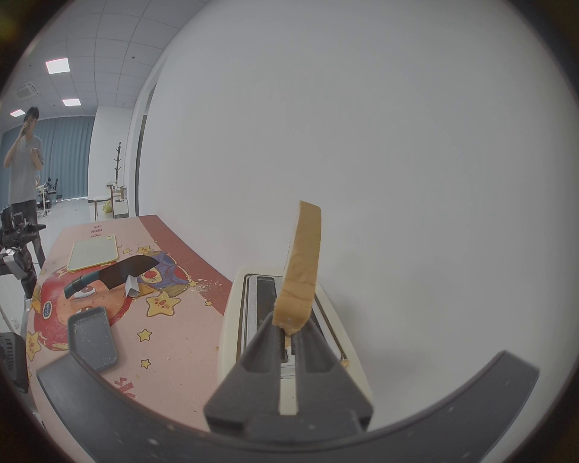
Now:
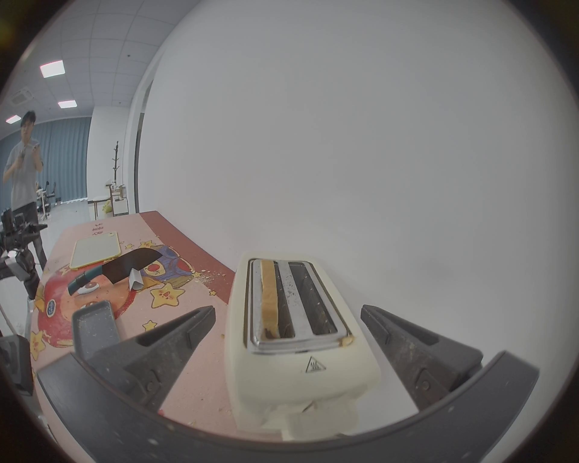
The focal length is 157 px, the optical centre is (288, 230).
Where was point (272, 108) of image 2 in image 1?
[273, 119]
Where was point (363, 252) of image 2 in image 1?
[361, 269]
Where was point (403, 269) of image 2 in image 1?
[401, 288]
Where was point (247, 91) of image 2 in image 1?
[248, 100]
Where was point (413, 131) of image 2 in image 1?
[417, 147]
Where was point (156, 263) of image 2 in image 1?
[153, 270]
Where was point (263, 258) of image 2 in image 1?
[259, 274]
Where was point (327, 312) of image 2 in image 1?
[322, 334]
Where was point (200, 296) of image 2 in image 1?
[196, 306]
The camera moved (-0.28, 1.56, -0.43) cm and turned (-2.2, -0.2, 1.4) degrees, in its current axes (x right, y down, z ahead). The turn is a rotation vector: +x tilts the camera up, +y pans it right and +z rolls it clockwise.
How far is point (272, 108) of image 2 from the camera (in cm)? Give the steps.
In image 1: (273, 119)
Lens distortion: too large to triangulate
Estimated depth ≈ 27.9 cm
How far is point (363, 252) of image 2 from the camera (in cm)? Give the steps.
In image 1: (361, 269)
Lens distortion: small
Corrected for the turn = (361, 269) rotated by (2.2, 0.2, -1.4) degrees = (362, 261)
Parallax in y = 261 - 252 = 9 px, too small to triangulate
Estimated depth ≈ 23.9 cm
